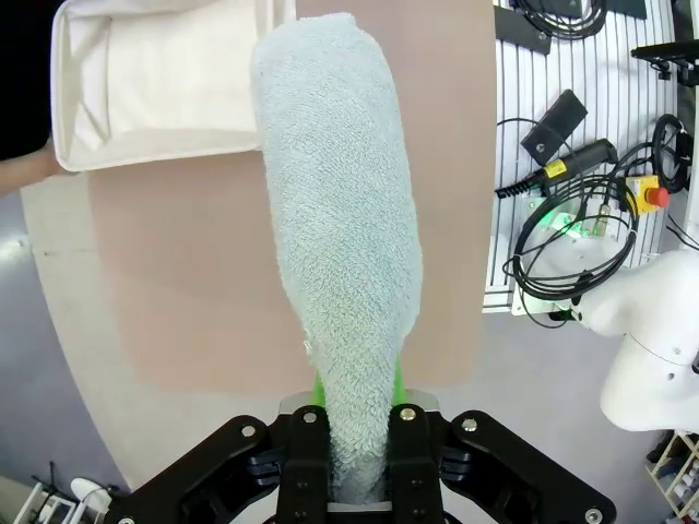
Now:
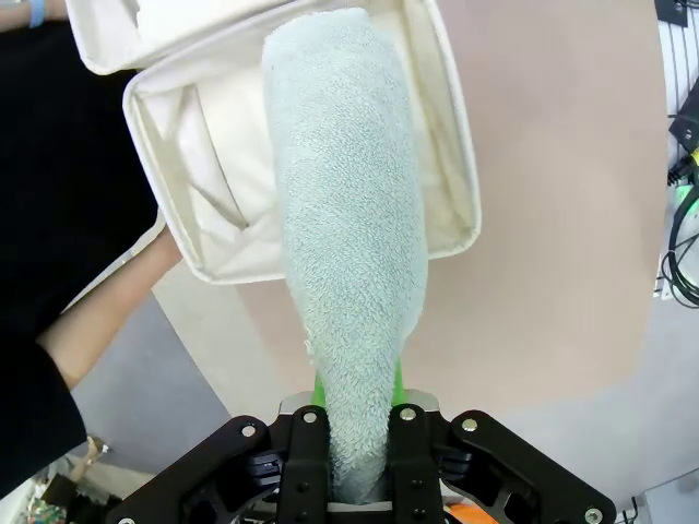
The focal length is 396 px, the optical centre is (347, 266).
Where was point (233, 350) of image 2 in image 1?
[103, 353]
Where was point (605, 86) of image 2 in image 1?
[434, 68]
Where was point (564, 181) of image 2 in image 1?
hidden
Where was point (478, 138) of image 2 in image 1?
hidden
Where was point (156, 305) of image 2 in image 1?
[40, 291]
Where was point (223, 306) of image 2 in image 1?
[101, 303]
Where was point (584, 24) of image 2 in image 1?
[421, 17]
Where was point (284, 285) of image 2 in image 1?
[132, 213]
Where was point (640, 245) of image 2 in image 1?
[467, 222]
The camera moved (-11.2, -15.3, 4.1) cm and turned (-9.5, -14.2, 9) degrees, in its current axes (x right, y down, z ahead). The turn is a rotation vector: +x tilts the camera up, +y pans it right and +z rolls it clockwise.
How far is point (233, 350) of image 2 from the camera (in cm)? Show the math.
In image 1: (103, 353)
Lens distortion: too large to triangulate
Depth by eye ≈ 187.8 cm
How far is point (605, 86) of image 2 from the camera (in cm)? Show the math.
In image 1: (434, 68)
Lens distortion: too large to triangulate
Depth by eye ≈ 33.4 cm
